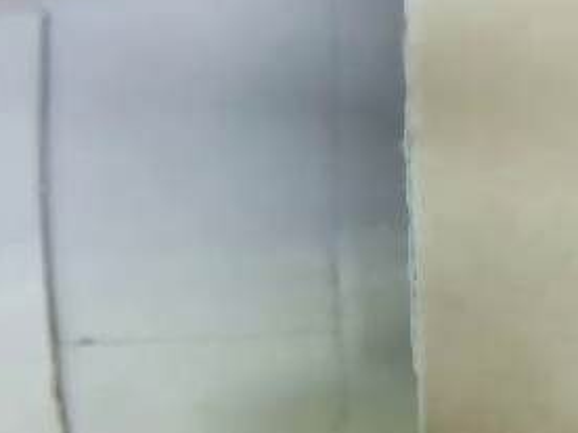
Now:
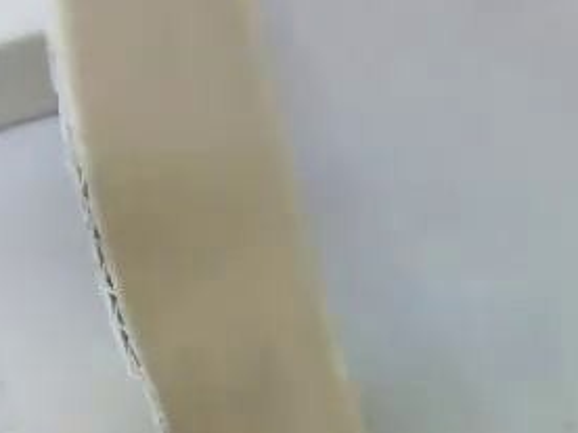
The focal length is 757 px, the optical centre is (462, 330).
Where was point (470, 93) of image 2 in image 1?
out of view
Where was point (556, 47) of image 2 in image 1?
out of view
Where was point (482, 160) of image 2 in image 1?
out of view
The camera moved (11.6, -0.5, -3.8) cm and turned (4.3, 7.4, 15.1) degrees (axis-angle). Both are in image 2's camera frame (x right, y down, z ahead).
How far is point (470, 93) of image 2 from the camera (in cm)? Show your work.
In image 1: out of view, so can't triangulate
Depth ~ 34.1 cm
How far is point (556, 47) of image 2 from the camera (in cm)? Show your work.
In image 1: out of view, so can't triangulate
Depth ~ 35.4 cm
